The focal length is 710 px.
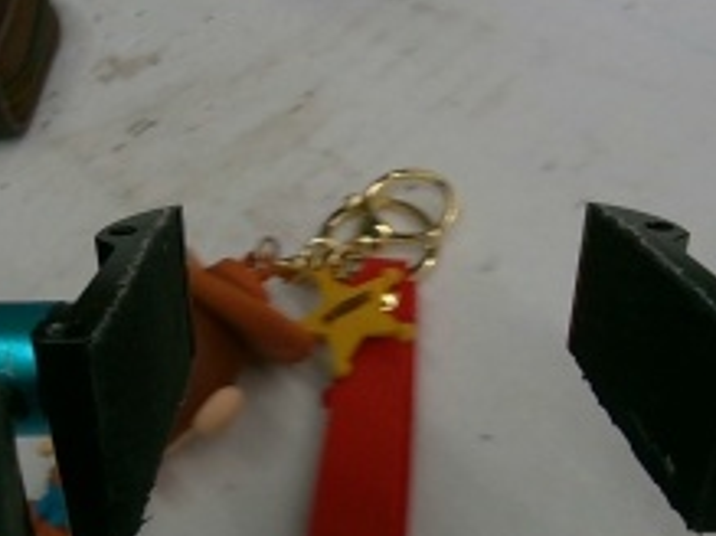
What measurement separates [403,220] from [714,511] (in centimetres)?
11.4

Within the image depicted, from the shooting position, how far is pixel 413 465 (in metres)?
0.15

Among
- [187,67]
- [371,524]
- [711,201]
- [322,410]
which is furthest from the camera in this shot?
[187,67]

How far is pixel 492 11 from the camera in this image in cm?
23.6

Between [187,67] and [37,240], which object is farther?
[187,67]

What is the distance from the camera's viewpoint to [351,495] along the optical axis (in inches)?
5.36

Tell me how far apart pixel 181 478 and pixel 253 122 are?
0.353 ft

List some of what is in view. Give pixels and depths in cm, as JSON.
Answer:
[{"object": "red strap", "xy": [354, 508], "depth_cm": 13.5}, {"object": "yellow star charm", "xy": [354, 312], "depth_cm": 15.8}]

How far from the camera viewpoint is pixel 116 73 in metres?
0.23

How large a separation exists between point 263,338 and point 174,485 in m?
0.04

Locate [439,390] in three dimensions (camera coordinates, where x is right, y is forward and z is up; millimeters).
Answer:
(18, 156, -27)

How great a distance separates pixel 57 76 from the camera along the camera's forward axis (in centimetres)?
22.7

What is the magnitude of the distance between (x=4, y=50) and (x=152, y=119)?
0.04m

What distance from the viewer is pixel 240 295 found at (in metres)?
0.15

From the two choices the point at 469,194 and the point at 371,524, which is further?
the point at 469,194

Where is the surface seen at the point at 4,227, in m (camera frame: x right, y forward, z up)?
(-0.096, 0.189, 0.011)

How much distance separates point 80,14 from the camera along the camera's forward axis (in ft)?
0.81

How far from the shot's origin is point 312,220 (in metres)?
0.19
